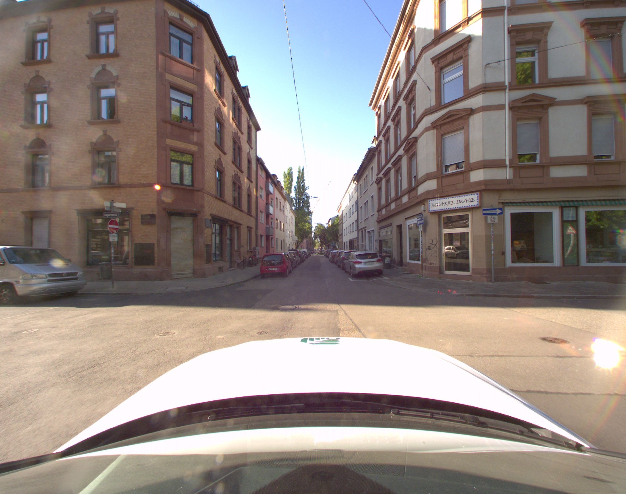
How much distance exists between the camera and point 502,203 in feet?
33.2

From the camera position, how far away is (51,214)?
12.7m

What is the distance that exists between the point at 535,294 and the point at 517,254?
4967 mm

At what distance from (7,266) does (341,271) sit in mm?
15056

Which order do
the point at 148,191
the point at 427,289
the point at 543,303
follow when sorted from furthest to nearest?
1. the point at 148,191
2. the point at 427,289
3. the point at 543,303

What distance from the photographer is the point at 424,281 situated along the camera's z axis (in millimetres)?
10818

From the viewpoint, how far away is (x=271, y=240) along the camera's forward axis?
34.6 metres

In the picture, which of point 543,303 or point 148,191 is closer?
point 543,303

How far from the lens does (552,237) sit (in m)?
9.99

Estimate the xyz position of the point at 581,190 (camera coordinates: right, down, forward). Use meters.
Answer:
(11.21, -2.34, 9.85)

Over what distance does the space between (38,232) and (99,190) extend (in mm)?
4299

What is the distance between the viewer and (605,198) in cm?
971

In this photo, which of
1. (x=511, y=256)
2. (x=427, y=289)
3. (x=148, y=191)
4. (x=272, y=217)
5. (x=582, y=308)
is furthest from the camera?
(x=272, y=217)

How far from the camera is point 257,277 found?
49.1 ft

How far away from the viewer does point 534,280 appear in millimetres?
9936

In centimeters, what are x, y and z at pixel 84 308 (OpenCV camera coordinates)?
(-650, 172, 699)

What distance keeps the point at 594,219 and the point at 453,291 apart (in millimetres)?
8738

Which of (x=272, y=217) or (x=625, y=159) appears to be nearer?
(x=625, y=159)

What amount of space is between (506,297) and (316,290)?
6231 mm

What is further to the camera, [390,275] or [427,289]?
[390,275]

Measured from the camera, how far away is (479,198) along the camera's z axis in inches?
403

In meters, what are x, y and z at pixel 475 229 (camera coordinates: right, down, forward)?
(7.17, -0.74, 10.50)

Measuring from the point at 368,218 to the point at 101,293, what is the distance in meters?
22.8
